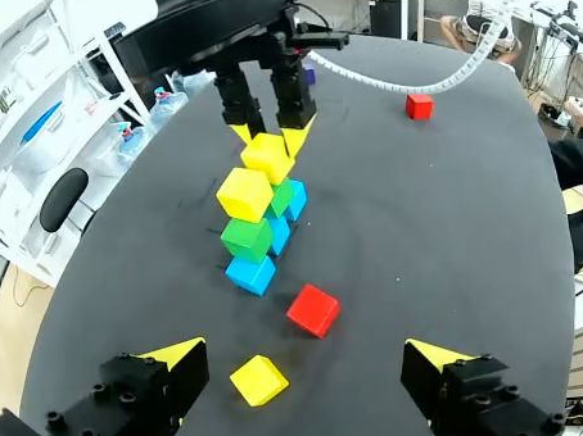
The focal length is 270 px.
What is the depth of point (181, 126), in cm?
42.7
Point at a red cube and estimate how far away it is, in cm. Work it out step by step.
Location: (313, 308)
Edges: (294, 299), (332, 322)
Size in pixels = sqrt((332 - 294)**2 + (322 - 299)**2) = 44 px
Actual size ~ 3.6 cm
Depth = focal length * actual size / size in pixels = 270 * 3.6 / 44 = 22.1 cm
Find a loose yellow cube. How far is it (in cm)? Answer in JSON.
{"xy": [260, 380], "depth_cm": 18.4}
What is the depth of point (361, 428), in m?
0.177
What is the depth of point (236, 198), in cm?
19.5
